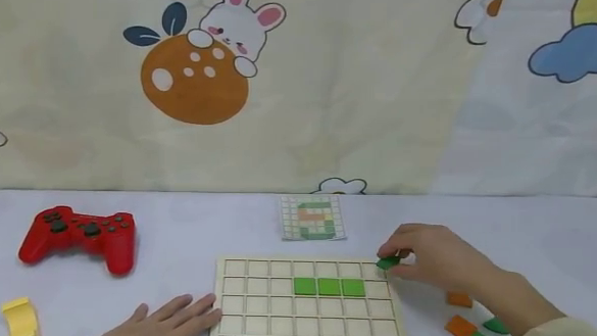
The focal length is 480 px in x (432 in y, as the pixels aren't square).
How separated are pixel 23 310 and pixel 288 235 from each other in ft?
1.135

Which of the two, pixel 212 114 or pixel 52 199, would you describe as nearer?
pixel 212 114

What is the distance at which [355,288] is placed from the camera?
1.942 ft

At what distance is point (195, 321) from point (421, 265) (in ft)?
0.825

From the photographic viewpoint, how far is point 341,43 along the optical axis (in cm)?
52.8

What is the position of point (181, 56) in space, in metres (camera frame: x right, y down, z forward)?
(-0.138, -0.145, 0.551)

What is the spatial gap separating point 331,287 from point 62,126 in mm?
425

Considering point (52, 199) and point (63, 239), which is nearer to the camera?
point (63, 239)

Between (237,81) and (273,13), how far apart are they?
0.099 m

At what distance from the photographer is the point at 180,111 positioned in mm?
593

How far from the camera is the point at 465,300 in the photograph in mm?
586

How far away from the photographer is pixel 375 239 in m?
0.655

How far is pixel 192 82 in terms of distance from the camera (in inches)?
22.47

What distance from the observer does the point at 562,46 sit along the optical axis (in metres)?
0.575

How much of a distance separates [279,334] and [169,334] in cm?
13.0

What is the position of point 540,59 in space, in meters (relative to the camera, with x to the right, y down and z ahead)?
(0.268, -0.135, 0.584)

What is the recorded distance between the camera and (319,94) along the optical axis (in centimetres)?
57.8

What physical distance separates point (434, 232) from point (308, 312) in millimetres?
176

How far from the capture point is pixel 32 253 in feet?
1.874

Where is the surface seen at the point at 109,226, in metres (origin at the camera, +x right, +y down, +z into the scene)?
(-0.246, 0.084, 0.592)
